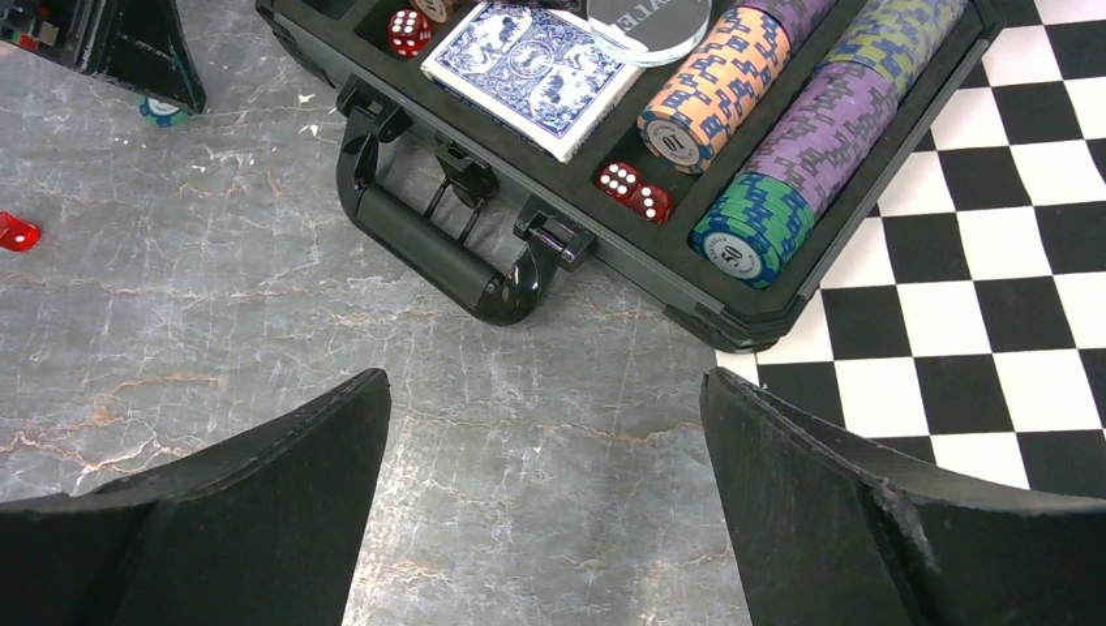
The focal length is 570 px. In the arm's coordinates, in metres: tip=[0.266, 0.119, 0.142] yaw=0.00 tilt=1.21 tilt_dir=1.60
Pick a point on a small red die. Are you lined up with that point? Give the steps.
Small red die: pixel (412, 38)
Going straight down, the gripper lands at: (573, 434)
Offset right in the image ≈ -0.080 m
Offset up in the image ≈ 0.203 m
Image right, in the arm's axes = (cos(yaw), sin(yaw)) = (cos(0.00), sin(0.00)) = (1.000, 0.000)
Image up, in the arm's axes = (-sin(yaw), cos(yaw)) = (0.000, 1.000)
Move = offset right × image right + offset up × image up = -0.080 × (1.000, 0.000) + 0.203 × (0.000, 1.000) = (-0.080, 0.203) m
New position = tip + move = (0.266, 0.119) + (-0.080, 0.203) = (0.186, 0.322) m
Length of the move = √((-0.080)² + 0.203²) = 0.218 m
Lined up (within 0.02 m)? 0.218 ≥ 0.02, so no
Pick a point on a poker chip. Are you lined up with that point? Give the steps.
Poker chip: pixel (693, 116)
Going straight down, the gripper lands at: (573, 434)
Offset right in the image ≈ 0.057 m
Offset up in the image ≈ 0.124 m
Image right, in the arm's axes = (cos(yaw), sin(yaw)) = (cos(0.00), sin(0.00)) = (1.000, 0.000)
Image up, in the arm's axes = (-sin(yaw), cos(yaw)) = (0.000, 1.000)
Move = offset right × image right + offset up × image up = 0.057 × (1.000, 0.000) + 0.124 × (0.000, 1.000) = (0.057, 0.124) m
New position = tip + move = (0.266, 0.119) + (0.057, 0.124) = (0.323, 0.243) m
Length of the move = √(0.057² + 0.124²) = 0.136 m
Lined up (within 0.02 m)? 0.136 ≥ 0.02, so no
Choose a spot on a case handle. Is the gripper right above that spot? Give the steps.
Case handle: pixel (497, 296)
Going straight down, the gripper lands at: (573, 434)
Offset right in the image ≈ -0.034 m
Offset up in the image ≈ 0.063 m
Image right, in the arm's axes = (cos(yaw), sin(yaw)) = (cos(0.00), sin(0.00)) = (1.000, 0.000)
Image up, in the arm's axes = (-sin(yaw), cos(yaw)) = (0.000, 1.000)
Move = offset right × image right + offset up × image up = -0.034 × (1.000, 0.000) + 0.063 × (0.000, 1.000) = (-0.034, 0.063) m
New position = tip + move = (0.266, 0.119) + (-0.034, 0.063) = (0.232, 0.182) m
Length of the move = √((-0.034)² + 0.063²) = 0.072 m
Lined up (within 0.02 m)? 0.072 ≥ 0.02, so no
